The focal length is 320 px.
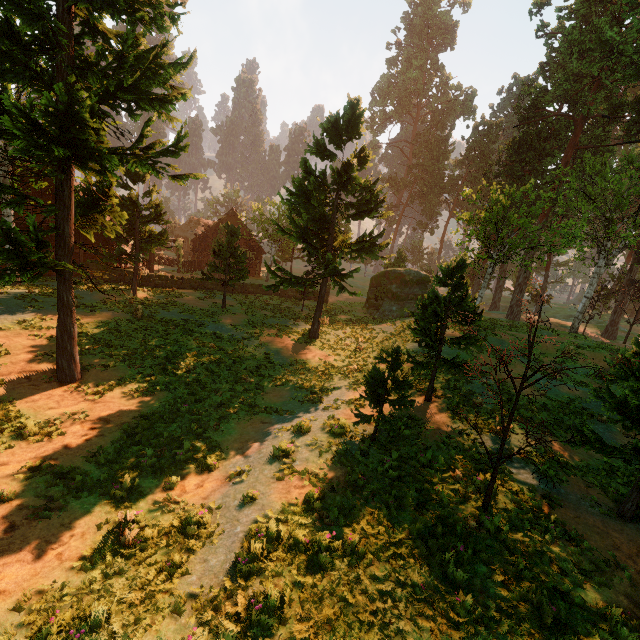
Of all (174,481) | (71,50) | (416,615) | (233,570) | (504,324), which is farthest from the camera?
(504,324)

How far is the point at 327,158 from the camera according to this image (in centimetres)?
1852

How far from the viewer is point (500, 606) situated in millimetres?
5930

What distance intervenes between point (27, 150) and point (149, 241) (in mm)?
13642

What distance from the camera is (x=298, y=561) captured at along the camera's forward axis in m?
6.43

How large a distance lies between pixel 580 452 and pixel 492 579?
8367mm

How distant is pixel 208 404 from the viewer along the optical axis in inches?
530

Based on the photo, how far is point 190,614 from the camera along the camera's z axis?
5531 mm

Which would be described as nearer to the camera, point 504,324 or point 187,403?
point 187,403

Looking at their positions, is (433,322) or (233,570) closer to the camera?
(233,570)

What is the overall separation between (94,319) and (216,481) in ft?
43.9

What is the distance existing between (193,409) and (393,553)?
9.19m

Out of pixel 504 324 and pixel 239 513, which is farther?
pixel 504 324

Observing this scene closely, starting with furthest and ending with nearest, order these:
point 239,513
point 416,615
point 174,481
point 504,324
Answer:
point 504,324
point 174,481
point 239,513
point 416,615

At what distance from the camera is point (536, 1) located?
28797 mm

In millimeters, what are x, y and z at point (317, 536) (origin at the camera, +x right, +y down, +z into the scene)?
(-52, 4474, 6613)

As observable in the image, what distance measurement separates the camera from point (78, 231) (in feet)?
79.4

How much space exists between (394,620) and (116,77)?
50.7 ft

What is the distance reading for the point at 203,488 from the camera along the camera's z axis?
8.97m

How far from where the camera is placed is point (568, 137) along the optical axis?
114 feet

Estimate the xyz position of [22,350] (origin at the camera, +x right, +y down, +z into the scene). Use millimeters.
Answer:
(-12660, 1298, 13617)

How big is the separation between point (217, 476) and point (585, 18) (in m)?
54.7

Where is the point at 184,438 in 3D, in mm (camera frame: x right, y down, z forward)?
(-4721, 4128, 11148)
